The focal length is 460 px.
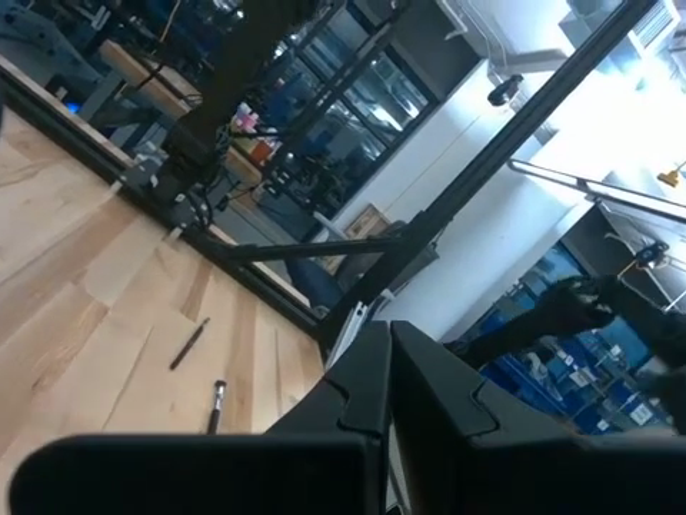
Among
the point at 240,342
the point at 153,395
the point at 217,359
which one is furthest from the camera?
the point at 240,342

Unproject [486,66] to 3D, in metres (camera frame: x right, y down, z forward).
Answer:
(1.483, -1.969, 4.745)

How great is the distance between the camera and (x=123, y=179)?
69.2 centimetres

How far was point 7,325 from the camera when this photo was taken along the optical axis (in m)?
0.345

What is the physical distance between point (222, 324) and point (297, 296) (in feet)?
1.058

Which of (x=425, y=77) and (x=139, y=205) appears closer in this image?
(x=139, y=205)

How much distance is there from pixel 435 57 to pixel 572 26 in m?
1.946

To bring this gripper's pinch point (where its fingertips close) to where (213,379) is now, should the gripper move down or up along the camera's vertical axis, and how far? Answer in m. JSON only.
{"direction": "down", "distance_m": 0.109}

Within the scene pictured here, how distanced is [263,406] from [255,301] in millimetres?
268

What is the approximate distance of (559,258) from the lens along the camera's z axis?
475.8cm

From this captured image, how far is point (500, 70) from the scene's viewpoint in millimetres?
4719

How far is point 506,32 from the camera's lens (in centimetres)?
430.2

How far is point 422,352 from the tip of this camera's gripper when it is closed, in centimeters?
2.4

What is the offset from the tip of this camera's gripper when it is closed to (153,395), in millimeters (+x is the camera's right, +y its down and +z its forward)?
(-176, 99, 292)

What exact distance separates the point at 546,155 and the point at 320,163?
8.698 feet

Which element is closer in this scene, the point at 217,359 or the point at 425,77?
the point at 217,359

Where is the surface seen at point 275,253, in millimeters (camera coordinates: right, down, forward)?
(-113, -6, 777)

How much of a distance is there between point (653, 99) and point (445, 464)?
415.9 centimetres

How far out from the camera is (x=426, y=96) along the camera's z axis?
15.724 ft

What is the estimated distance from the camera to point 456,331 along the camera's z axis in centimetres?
459.0

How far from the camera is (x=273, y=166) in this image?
216.5 cm

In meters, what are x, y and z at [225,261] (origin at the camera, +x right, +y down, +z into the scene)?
(-0.193, 0.006, 0.766)

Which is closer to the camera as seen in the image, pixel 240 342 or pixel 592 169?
pixel 240 342

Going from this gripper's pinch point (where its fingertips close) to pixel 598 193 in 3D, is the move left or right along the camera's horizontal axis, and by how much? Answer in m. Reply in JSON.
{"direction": "right", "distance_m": 2.018}

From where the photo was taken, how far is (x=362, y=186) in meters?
4.894

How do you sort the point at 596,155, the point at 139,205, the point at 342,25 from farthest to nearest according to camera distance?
the point at 342,25 → the point at 596,155 → the point at 139,205

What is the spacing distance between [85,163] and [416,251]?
53.3 cm
